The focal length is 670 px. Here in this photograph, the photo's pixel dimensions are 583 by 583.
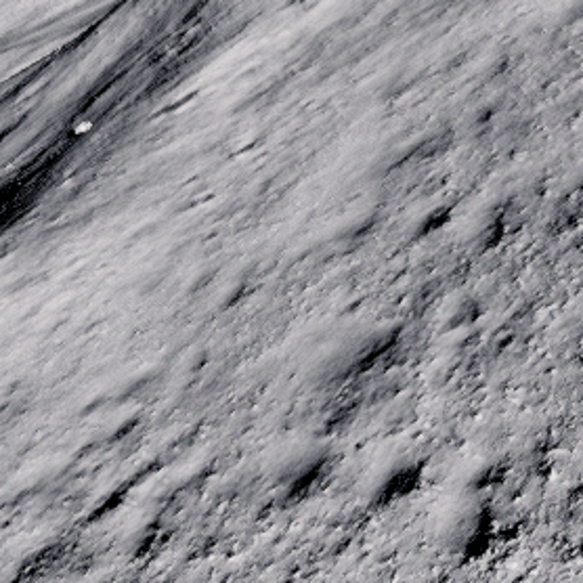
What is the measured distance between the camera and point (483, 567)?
19.2ft

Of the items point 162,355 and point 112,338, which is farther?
point 112,338

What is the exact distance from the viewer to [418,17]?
1423cm

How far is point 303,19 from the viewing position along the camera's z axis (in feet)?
57.5

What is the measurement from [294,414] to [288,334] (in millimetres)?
1469

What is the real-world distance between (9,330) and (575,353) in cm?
1070

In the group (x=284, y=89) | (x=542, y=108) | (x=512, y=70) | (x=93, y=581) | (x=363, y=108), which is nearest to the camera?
(x=93, y=581)

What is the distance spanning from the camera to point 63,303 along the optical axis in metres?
13.2

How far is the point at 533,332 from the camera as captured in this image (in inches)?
291

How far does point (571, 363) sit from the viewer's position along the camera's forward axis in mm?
6862

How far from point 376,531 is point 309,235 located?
5489 mm

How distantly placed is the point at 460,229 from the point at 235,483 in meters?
4.52

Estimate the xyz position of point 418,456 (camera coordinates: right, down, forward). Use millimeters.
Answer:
(1366, 1784, 7003)

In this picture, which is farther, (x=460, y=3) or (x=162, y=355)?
(x=460, y=3)

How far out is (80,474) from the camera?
950 cm

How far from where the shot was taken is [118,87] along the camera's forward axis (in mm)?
22736

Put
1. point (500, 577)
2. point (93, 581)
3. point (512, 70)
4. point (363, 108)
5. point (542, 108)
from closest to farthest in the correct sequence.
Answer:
point (500, 577) < point (93, 581) < point (542, 108) < point (512, 70) < point (363, 108)

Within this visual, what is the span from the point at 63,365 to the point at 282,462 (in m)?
5.47

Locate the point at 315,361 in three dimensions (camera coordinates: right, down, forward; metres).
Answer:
(0.33, 0.96, 8.81)

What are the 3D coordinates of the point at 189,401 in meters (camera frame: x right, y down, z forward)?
(-1.44, 1.61, 9.50)

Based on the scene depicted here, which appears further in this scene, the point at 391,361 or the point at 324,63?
the point at 324,63

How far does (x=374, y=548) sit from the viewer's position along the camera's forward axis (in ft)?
21.3

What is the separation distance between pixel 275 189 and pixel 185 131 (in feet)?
15.8
